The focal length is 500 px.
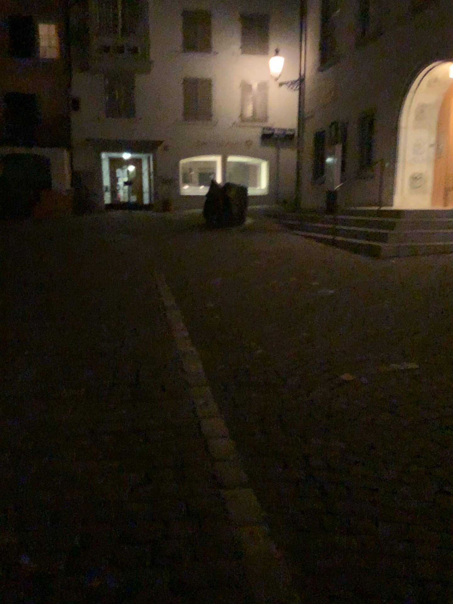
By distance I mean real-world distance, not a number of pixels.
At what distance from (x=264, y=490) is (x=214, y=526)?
0.31 m

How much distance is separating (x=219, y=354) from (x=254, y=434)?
120 centimetres

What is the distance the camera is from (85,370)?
336 cm

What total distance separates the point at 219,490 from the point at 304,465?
1.47ft

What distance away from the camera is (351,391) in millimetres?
3146

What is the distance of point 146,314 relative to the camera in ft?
15.5

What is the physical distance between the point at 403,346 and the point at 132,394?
212 cm

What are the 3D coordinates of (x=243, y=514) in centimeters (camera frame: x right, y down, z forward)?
(7, 87, 201)

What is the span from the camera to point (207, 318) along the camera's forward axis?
4.62m

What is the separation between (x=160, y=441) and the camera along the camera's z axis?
2516mm

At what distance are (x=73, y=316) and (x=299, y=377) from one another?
2.23m

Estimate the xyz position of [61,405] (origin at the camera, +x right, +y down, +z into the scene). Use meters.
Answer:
(-0.93, 0.62, 2.85)

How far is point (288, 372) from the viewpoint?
3434 mm

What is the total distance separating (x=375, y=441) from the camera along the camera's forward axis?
2561 millimetres

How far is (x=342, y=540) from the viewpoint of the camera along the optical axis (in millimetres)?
1850

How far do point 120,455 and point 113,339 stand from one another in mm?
1702

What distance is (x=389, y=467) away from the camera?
91.8 inches

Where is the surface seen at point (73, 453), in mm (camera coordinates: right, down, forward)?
(-708, 732, 2344)
